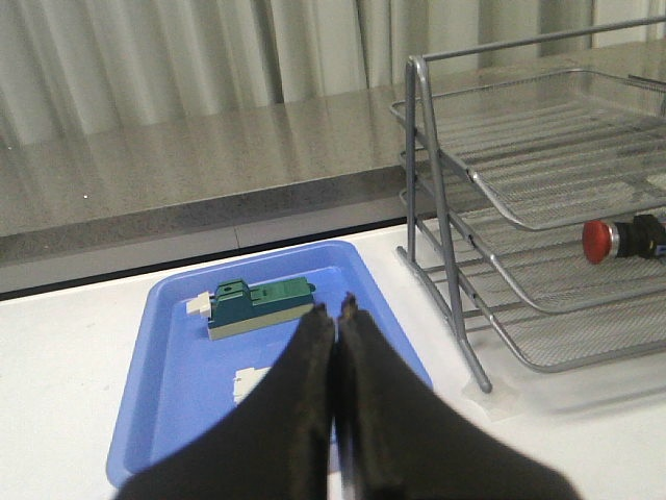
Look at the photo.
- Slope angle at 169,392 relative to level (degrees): 5
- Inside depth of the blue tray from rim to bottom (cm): 3.0
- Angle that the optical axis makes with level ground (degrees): 28
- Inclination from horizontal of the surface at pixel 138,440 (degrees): 61
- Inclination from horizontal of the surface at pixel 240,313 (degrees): 86
